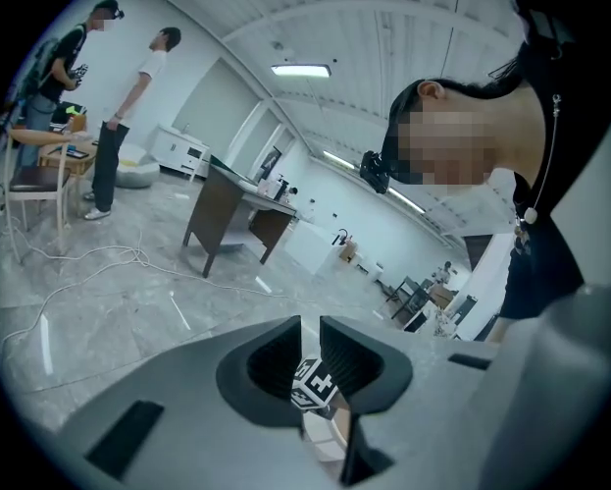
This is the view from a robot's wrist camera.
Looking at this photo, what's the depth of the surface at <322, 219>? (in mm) 5300
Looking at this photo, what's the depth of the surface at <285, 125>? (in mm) 3682
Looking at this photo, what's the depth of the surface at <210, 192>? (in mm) 936
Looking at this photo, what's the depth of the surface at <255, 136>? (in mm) 3415
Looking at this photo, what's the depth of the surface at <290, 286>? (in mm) 1610
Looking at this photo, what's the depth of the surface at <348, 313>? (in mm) 1790
